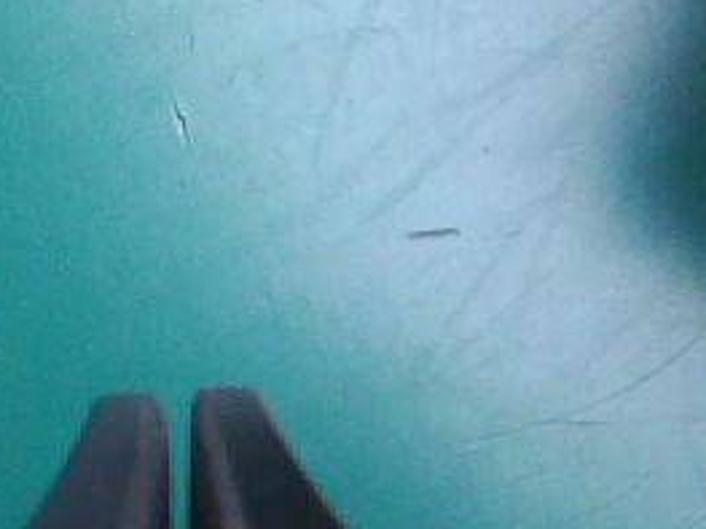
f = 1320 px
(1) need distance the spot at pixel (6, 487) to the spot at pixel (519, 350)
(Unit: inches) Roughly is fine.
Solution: That's roughly 4 inches.
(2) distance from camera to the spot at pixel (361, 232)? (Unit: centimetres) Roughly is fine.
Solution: Roughly 25 centimetres.
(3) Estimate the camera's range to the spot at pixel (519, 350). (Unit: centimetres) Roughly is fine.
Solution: 25 centimetres from the camera.
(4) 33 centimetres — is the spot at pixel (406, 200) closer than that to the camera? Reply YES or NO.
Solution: YES
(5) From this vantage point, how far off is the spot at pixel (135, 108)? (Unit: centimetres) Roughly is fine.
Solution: 25 centimetres or so.
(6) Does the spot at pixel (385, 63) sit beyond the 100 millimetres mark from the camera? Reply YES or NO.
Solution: YES
